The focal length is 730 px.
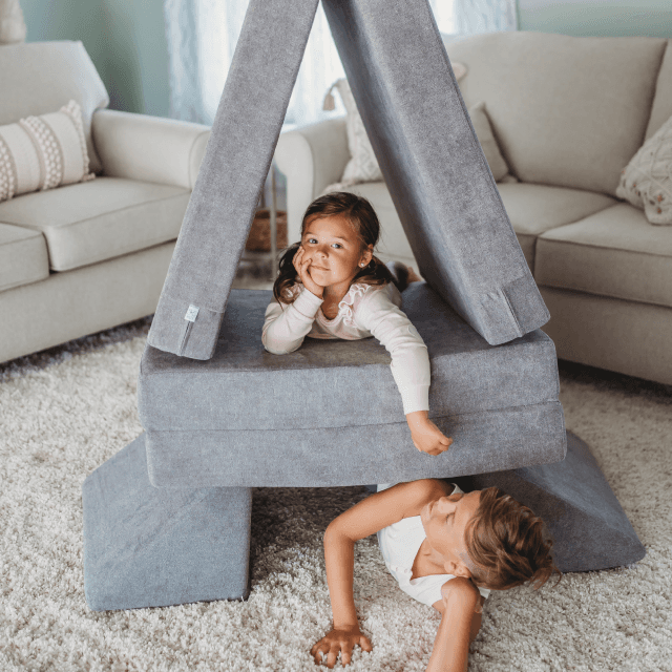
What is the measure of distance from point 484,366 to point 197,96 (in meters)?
3.02

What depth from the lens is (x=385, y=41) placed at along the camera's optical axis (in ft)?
3.52

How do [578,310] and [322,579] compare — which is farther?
[578,310]

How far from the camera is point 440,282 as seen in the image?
1.54 metres

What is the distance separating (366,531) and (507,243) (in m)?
0.58

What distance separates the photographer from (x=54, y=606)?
132cm

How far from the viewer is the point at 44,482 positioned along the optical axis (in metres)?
1.70

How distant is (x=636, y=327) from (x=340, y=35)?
1.15 meters

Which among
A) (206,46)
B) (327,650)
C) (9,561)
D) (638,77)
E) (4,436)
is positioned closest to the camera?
(327,650)

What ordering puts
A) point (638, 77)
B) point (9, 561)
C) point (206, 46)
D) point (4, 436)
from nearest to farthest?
1. point (9, 561)
2. point (4, 436)
3. point (638, 77)
4. point (206, 46)

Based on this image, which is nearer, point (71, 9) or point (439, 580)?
point (439, 580)

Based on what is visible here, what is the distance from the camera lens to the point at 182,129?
2.68 meters

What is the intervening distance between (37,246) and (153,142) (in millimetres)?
739

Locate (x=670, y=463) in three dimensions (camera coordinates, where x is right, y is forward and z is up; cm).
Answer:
(81, 177, -31)

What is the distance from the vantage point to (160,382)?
4.00ft

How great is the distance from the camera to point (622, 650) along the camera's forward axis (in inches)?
48.4

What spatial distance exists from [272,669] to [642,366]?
4.44 ft

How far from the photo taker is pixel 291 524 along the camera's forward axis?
61.1 inches

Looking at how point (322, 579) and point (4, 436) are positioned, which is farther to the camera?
point (4, 436)

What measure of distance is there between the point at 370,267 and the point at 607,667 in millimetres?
814

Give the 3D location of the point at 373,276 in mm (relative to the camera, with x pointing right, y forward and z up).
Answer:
(73, 1423, 116)

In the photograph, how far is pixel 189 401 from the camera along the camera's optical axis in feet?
4.03

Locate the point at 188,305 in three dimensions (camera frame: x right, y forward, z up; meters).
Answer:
(-0.24, 1.20, 0.05)
